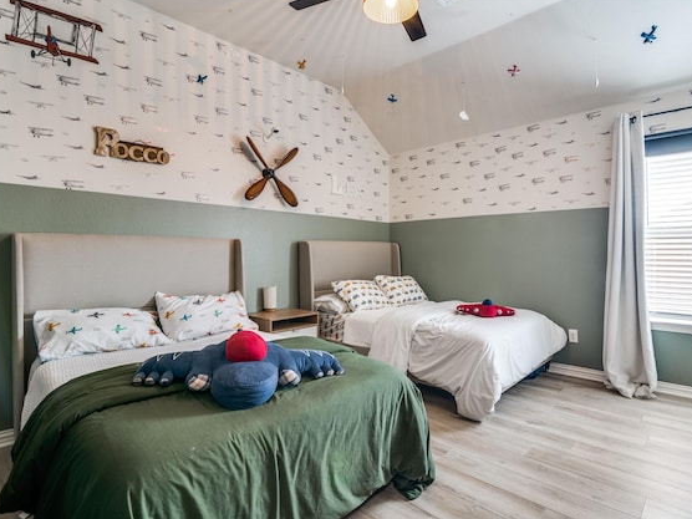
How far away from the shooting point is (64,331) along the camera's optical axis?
2144mm

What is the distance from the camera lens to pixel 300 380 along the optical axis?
166 cm

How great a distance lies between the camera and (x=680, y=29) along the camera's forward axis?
243 cm

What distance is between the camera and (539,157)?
3560 millimetres

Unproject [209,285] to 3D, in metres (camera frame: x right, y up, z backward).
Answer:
(-1.08, -0.21, -3.05)

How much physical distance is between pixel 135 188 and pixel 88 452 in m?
2.07

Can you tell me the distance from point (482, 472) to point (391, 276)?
2.42 meters

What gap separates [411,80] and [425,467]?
3334 mm

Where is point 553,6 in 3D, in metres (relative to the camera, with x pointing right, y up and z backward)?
(1.45, 1.77, -2.56)

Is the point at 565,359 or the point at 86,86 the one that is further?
the point at 565,359

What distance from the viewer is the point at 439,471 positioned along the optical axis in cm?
199

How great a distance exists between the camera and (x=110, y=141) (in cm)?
263

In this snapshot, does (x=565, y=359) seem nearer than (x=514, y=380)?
No

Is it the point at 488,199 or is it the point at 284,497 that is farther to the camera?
the point at 488,199

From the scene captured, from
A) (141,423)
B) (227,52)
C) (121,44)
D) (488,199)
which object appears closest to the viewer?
(141,423)

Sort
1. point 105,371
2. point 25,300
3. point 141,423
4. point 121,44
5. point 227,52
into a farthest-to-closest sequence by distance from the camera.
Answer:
point 227,52, point 121,44, point 25,300, point 105,371, point 141,423

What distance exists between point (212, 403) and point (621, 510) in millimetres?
1866

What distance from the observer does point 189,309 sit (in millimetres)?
2644

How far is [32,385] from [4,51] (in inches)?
75.8

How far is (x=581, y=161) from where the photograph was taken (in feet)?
10.9

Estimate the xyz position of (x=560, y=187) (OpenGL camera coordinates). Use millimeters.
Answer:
(2022, 678, -3435)

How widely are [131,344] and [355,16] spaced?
2725 millimetres

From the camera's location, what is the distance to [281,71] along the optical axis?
11.9 feet
